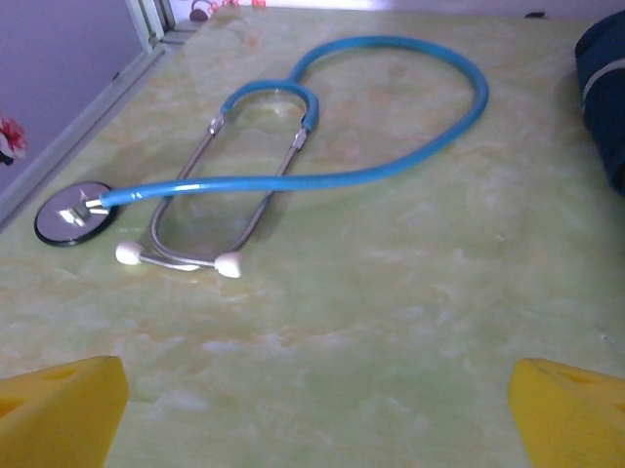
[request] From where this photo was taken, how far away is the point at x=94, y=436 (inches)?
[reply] 3.3 inches.
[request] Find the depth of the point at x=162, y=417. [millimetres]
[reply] 148 millimetres.
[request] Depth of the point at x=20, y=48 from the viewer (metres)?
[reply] 0.298 metres.
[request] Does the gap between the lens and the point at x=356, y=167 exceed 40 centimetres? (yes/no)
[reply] No.
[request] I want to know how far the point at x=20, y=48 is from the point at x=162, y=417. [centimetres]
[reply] 31.5 centimetres.
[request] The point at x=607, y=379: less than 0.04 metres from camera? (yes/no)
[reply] No.
